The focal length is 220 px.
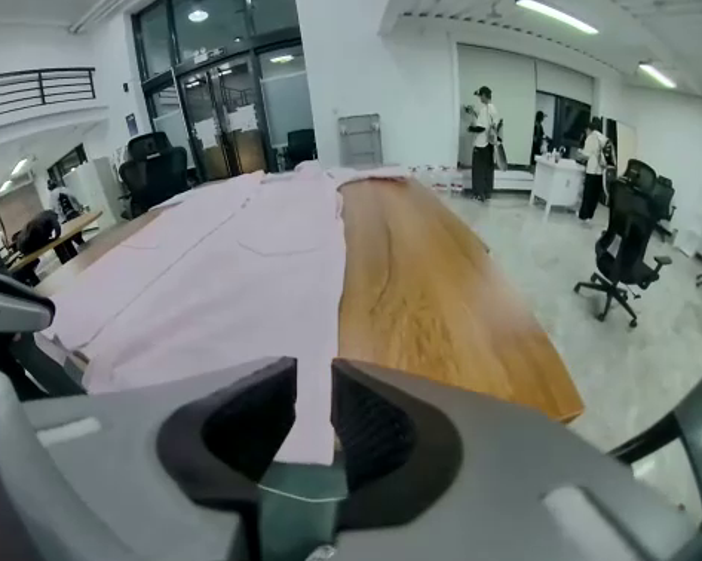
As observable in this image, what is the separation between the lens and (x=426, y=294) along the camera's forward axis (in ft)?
0.84

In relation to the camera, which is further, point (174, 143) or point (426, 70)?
point (174, 143)

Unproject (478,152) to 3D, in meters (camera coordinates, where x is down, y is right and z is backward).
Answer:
(-1.922, 2.079, -3.016)

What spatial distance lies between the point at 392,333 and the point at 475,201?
3.98 metres

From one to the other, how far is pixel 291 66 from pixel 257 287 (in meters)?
4.39

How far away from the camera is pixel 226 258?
12.54 inches

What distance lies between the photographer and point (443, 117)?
300.2cm

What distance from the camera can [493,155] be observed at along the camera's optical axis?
2971mm

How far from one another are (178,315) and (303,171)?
665 millimetres

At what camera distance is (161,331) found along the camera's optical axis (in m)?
0.20

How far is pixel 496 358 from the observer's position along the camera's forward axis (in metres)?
0.19

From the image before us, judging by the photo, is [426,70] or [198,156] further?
[198,156]

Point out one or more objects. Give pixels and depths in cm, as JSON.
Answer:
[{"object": "hem", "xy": [235, 261], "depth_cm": 31.0}]

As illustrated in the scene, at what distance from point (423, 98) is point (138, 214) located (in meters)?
4.02

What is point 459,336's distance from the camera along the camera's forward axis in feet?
0.69

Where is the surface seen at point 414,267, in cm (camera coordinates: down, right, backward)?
(-1.6, 8.5, -29.7)

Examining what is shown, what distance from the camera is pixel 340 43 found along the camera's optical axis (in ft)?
7.44

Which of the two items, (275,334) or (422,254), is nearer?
(275,334)
